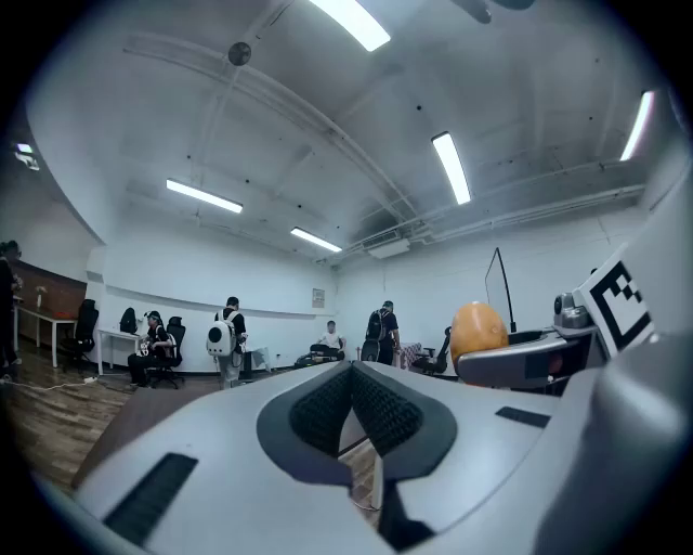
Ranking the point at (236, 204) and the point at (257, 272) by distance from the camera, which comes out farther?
The point at (257, 272).
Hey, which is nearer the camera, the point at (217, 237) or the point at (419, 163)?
The point at (419, 163).
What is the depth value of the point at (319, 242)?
Approx. 353 cm.
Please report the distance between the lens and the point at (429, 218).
Approx. 331 cm.
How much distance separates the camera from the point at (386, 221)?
Approx. 390 cm.
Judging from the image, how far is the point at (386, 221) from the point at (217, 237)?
Approx. 416 cm.
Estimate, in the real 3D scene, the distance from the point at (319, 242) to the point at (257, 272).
Approx. 188 cm.
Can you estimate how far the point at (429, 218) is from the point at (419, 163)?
Approx. 131 cm.
